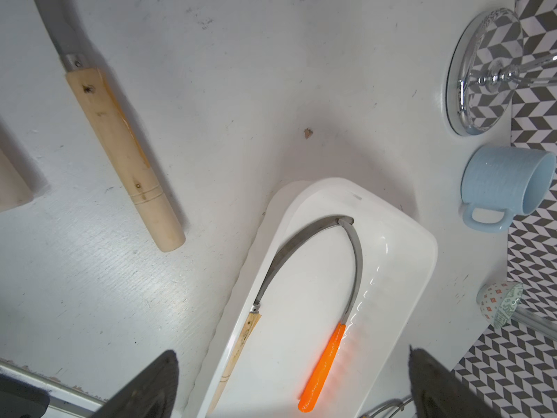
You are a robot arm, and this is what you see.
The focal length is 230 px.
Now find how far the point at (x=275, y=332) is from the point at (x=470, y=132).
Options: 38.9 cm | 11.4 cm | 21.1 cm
38.9 cm
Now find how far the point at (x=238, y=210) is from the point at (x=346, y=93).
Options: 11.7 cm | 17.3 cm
17.3 cm
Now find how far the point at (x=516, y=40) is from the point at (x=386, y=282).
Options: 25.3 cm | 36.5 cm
36.5 cm
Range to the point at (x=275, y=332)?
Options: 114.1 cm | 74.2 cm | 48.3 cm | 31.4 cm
31.4 cm
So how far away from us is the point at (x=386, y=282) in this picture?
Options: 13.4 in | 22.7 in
13.4 in
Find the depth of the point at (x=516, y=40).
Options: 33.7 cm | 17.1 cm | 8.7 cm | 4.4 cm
33.7 cm
